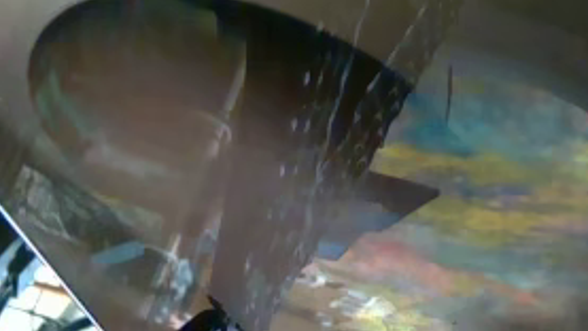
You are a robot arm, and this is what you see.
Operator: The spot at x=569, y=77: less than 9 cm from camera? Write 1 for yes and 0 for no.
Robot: 1
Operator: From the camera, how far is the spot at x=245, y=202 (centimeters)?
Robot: Looks like 8.1 cm.
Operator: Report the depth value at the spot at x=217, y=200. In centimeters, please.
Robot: Its depth is about 8.2 cm.
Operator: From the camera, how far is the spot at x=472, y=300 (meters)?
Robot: About 0.082 m.
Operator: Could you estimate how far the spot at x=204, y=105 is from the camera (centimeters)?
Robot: Roughly 7.3 cm from the viewpoint.
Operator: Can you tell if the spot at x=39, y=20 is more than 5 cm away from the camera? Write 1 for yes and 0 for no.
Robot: 1
